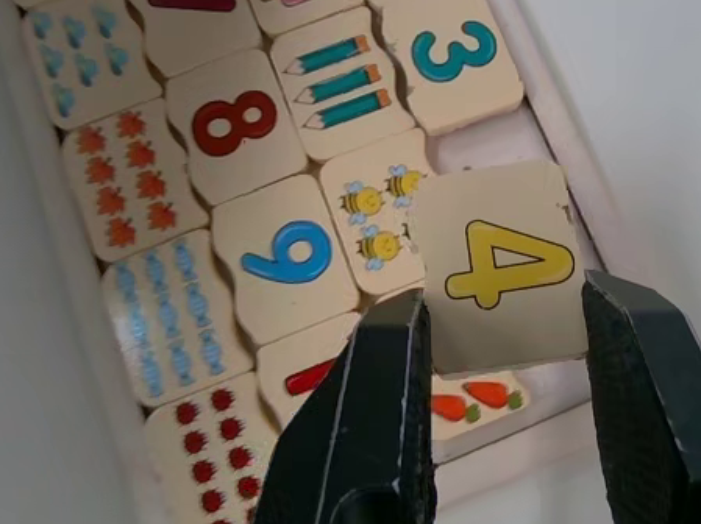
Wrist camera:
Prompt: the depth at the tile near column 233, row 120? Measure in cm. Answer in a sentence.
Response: The estimated depth of the tile near column 233, row 120 from the camera is 15 cm.

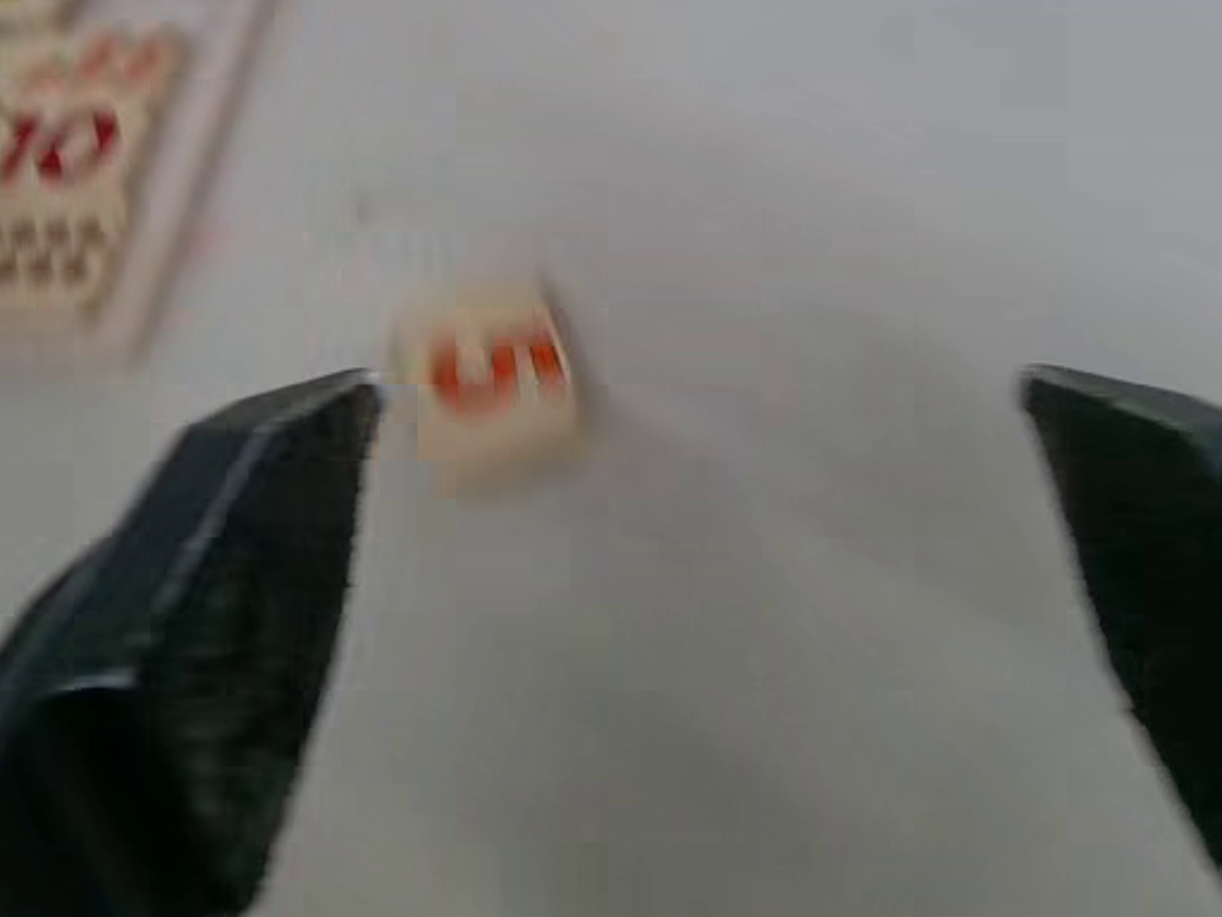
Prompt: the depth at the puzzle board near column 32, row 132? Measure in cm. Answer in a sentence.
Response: The estimated depth of the puzzle board near column 32, row 132 from the camera is 19 cm.

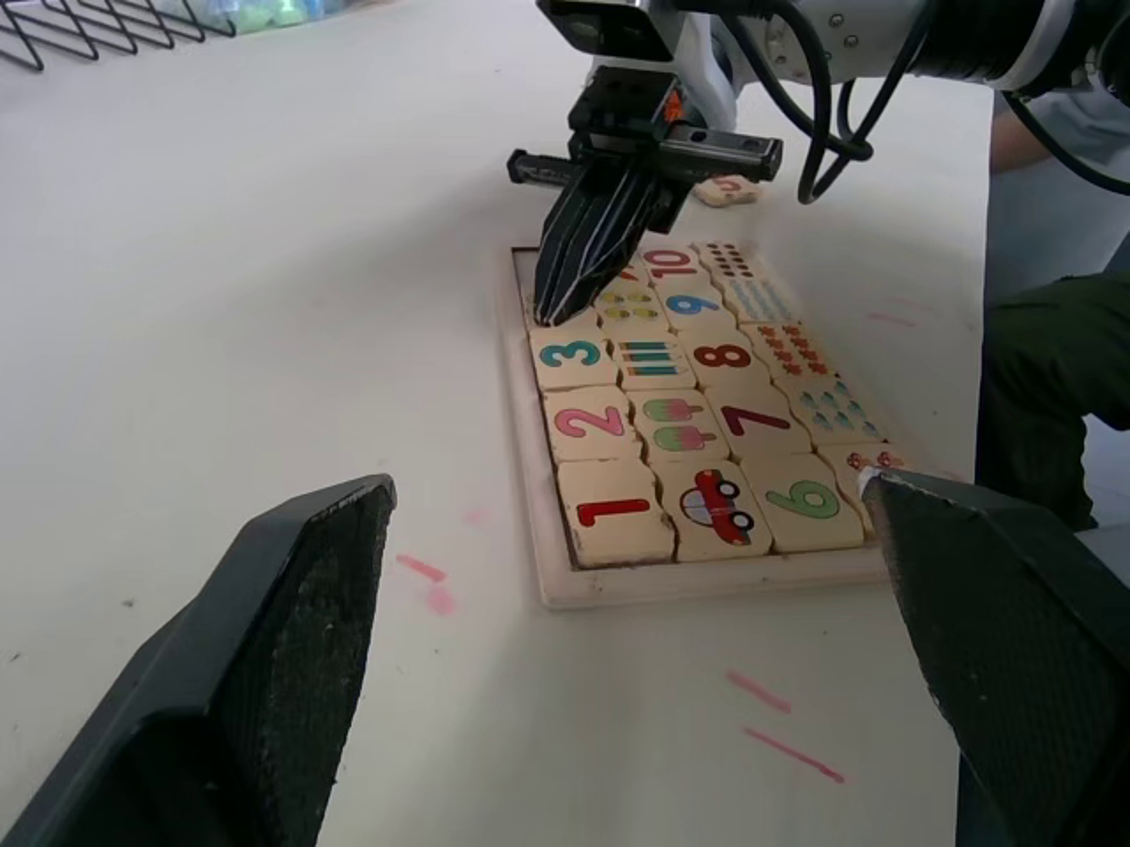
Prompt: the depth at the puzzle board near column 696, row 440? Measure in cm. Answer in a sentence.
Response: The estimated depth of the puzzle board near column 696, row 440 from the camera is 22 cm.

